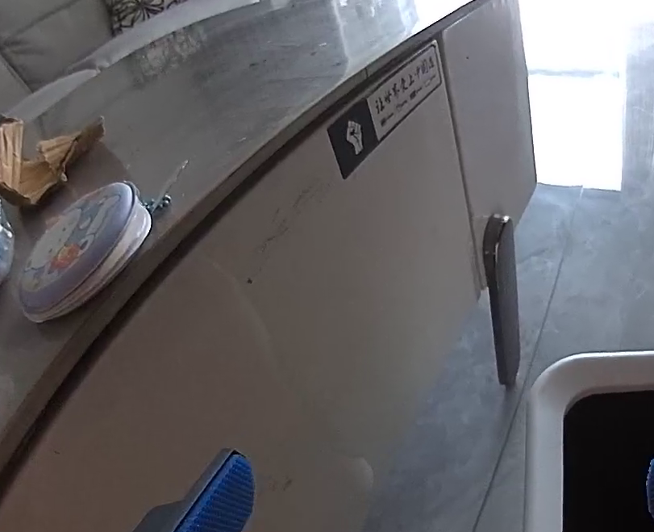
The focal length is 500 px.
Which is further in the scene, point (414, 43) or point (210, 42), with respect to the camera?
point (210, 42)

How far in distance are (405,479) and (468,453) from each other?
2.86 inches

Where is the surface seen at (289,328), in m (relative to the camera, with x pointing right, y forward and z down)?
(-0.016, 0.213, 0.026)

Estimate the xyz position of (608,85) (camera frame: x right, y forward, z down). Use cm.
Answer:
(67.4, 104.3, -48.1)

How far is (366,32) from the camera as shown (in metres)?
0.280

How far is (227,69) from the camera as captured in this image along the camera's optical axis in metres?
0.315

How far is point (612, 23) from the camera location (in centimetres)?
143.2

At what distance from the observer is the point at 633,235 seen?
0.627 meters

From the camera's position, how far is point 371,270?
0.261m

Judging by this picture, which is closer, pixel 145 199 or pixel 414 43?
pixel 145 199

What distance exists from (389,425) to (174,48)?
50.9cm

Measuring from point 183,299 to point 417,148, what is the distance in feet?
0.562

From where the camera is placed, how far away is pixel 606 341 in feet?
1.680

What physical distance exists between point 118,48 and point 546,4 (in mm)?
1668

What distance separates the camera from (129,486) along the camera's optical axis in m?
0.149

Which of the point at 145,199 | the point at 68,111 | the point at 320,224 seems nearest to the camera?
the point at 145,199

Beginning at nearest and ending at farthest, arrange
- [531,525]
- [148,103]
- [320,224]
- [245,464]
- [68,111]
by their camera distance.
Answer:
[245,464], [531,525], [320,224], [148,103], [68,111]

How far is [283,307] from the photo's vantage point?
209 mm

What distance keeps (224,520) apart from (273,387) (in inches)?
4.51

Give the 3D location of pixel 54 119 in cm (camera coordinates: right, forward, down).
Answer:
(-34.3, 52.5, -18.3)

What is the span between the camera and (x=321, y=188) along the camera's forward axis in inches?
8.56

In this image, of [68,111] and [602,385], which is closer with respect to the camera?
[602,385]

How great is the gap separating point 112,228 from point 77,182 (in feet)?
0.429
